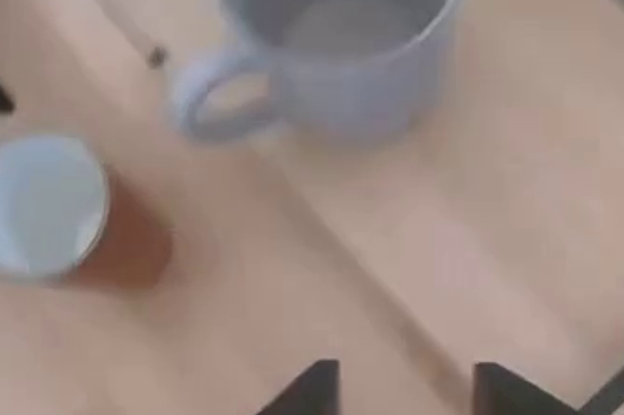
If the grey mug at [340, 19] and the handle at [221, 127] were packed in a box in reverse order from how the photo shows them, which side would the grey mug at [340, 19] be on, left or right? Left.
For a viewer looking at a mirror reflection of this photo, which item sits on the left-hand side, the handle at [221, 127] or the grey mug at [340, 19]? The grey mug.
